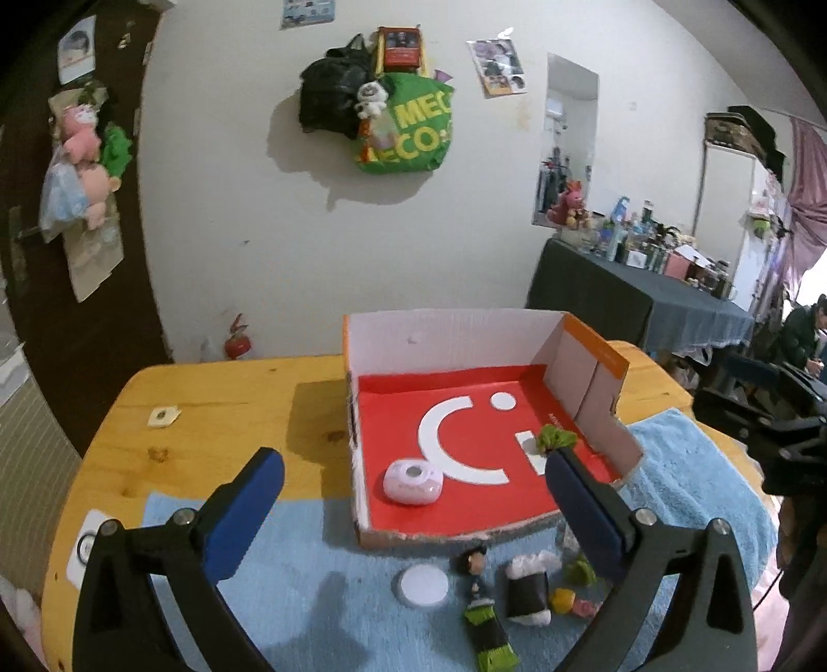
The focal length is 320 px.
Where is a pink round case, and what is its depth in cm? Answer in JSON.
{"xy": [412, 482], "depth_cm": 25.2}
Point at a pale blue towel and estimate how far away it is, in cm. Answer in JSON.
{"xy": [331, 590], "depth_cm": 18.9}
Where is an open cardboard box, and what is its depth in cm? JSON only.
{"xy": [450, 331], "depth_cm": 36.9}
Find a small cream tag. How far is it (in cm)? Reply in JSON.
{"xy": [163, 416], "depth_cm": 31.7}
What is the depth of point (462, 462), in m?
0.306
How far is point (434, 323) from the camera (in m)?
0.360
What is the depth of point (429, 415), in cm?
36.2
